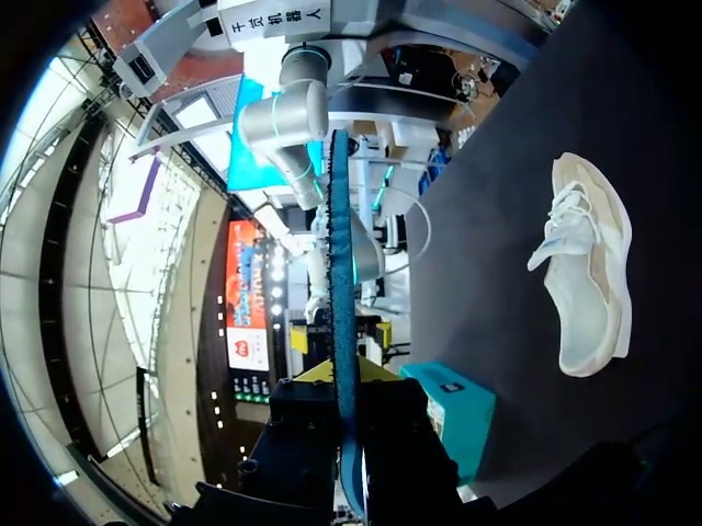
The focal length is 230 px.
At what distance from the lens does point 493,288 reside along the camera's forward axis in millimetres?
458

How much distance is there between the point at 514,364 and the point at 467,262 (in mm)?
305

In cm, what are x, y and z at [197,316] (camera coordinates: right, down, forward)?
(-389.8, 123.0, 501.6)

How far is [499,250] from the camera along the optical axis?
43.1cm

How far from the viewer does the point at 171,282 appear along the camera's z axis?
441.6cm

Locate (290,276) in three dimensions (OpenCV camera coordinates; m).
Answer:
(-1.716, 0.236, 6.677)

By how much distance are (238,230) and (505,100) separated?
7.078 meters

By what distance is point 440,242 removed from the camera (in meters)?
0.741

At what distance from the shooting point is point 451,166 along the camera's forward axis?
0.613 metres

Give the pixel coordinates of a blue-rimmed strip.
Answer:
(341, 252)

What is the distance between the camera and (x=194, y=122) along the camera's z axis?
214.7cm

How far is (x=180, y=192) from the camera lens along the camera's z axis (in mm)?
4240

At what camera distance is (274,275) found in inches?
253.77

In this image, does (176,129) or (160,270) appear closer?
(176,129)

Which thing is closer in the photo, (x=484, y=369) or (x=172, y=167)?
(x=484, y=369)

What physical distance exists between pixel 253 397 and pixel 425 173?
23.486 feet

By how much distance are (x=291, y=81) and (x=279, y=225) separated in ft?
19.797

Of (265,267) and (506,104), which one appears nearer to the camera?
(506,104)
